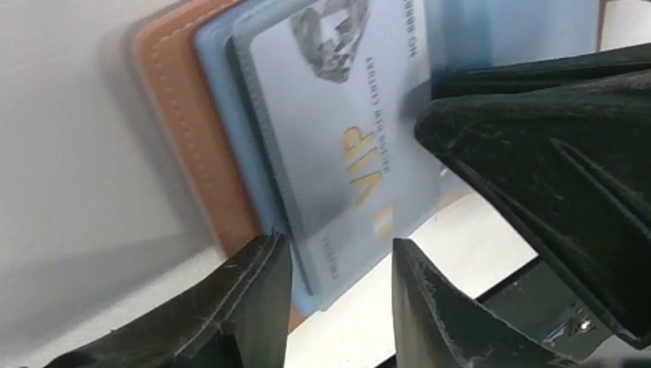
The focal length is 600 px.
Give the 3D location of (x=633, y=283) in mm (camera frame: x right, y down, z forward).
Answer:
(79, 25, 148)

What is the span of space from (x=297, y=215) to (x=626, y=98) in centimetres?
8.7

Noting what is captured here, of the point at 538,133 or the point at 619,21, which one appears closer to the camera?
the point at 538,133

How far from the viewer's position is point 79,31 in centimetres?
11.7

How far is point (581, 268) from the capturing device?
0.15 meters

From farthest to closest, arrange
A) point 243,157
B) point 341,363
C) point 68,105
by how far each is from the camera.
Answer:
point 341,363 > point 243,157 > point 68,105

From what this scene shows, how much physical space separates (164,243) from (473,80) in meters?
0.10

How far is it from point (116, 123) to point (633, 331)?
0.14m

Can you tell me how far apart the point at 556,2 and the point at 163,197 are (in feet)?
0.44

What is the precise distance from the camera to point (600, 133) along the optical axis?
0.460ft

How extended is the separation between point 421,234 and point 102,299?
0.11 meters

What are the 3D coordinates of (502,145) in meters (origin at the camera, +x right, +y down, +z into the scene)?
(0.046, -0.010, 0.153)

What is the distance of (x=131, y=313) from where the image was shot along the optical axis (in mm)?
155

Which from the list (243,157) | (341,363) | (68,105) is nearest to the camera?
(68,105)

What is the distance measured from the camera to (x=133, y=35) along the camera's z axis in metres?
0.12

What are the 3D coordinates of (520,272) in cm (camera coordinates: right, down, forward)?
(9.3, 4.2, 28.1)

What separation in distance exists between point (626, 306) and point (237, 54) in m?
0.12

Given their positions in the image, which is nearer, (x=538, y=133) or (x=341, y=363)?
(x=538, y=133)

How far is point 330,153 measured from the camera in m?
0.16

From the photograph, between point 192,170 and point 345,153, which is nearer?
point 192,170

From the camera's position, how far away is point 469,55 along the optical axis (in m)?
0.17

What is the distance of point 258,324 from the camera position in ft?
0.32

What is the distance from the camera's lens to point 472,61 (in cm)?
17.6
